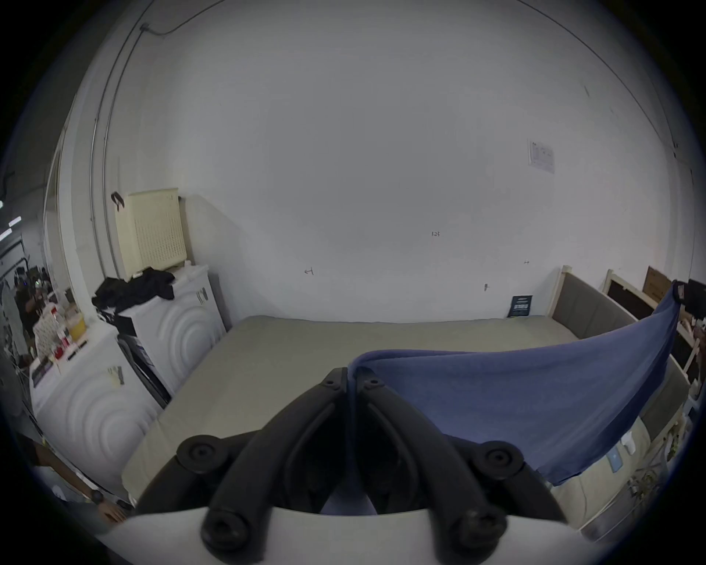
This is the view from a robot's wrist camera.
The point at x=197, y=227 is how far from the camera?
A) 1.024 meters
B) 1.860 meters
A)
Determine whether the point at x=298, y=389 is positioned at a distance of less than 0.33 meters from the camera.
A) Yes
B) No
B)
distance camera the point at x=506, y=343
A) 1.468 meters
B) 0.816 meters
B)
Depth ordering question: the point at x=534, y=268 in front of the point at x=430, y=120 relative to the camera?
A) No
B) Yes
A)
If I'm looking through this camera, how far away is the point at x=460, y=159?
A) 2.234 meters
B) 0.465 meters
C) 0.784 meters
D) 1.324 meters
C)
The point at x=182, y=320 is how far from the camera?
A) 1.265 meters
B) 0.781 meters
B)
